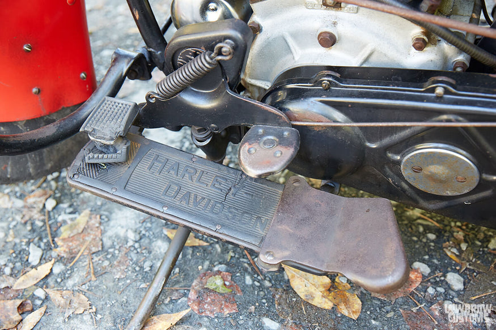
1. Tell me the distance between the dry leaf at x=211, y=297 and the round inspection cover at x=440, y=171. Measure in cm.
35.0 centimetres
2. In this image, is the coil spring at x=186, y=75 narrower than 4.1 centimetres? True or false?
true
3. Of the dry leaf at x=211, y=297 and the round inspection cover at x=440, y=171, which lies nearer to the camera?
the round inspection cover
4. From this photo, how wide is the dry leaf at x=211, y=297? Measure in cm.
7.3 centimetres
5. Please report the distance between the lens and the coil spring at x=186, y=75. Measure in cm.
78.3 centimetres
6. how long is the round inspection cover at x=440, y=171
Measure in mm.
88 millimetres
